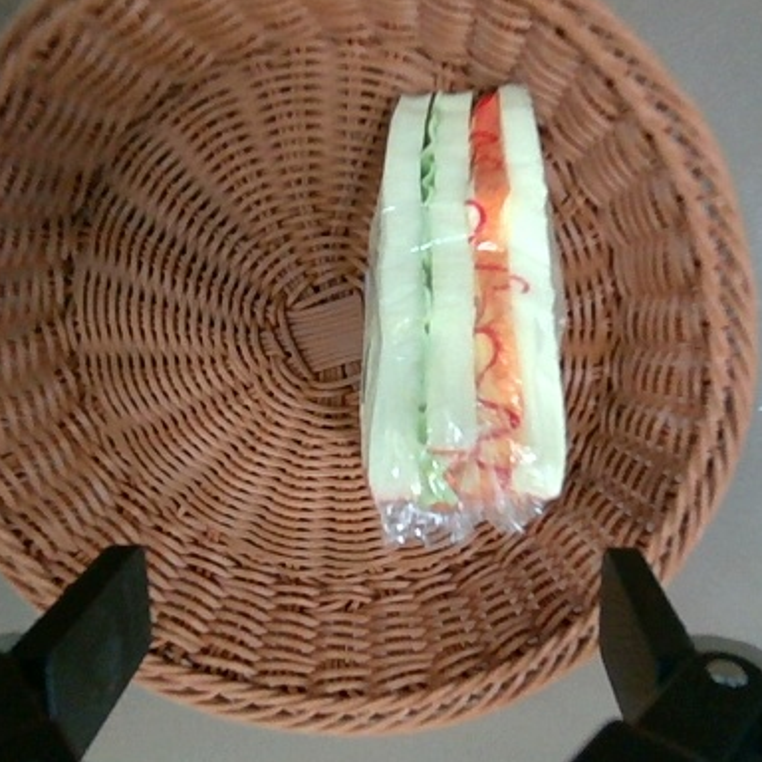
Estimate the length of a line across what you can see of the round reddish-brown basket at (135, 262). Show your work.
Actual size ≈ 29.2 cm
Edge pixels: (36, 603), (618, 21)
Size in pixels = √((618 − 36)² + (603 − 21)²) = 823 px
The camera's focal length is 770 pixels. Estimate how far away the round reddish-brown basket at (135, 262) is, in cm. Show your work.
Depth = focal length × actual size / size in pixels = 770 × 29.2 / 823 = 27.3 cm
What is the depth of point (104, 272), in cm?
30.2
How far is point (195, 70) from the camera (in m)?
0.284
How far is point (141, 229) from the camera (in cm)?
29.7
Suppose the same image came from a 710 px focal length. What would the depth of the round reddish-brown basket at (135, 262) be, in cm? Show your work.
Depth = focal length × actual size / size in pixels = 710 × 29.2 / 823 = 25.2 cm
